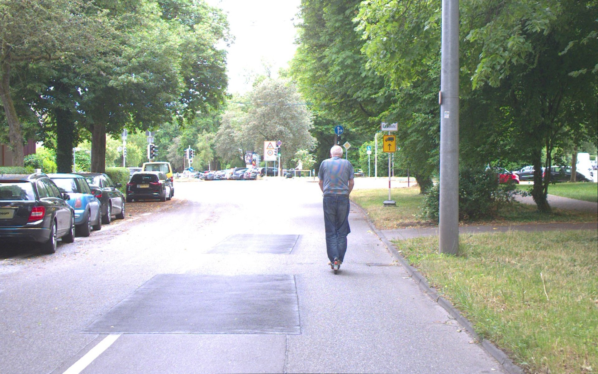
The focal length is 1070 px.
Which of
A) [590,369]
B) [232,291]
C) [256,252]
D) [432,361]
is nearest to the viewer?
[590,369]

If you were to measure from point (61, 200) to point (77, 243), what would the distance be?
227cm

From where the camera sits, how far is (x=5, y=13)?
93.2 feet

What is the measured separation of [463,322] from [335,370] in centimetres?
293

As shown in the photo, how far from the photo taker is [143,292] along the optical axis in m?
13.3

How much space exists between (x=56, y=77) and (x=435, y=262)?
79.2ft

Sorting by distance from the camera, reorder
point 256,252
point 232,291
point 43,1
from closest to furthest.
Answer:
point 232,291 → point 256,252 → point 43,1

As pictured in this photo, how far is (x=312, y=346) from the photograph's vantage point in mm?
9337

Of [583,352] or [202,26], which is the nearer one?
[583,352]

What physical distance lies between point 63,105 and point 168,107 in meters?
6.59

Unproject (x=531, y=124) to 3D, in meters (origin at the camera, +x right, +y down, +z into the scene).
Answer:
(6.03, -1.49, 27.41)

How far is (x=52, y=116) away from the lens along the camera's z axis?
4325 centimetres

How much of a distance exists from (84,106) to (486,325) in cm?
3022

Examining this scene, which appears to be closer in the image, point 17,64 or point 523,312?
point 523,312

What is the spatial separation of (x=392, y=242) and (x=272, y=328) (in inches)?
512

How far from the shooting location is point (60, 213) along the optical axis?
1858cm

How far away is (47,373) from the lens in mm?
7992

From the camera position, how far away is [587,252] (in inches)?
726

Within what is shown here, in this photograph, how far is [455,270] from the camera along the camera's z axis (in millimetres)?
14471

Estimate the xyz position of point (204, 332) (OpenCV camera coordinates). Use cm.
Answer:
(-87, 140, 1007)

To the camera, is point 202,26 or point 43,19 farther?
point 202,26

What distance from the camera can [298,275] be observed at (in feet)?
51.4

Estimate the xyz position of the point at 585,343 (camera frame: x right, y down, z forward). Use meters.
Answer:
(2.24, 1.24, 8.27)
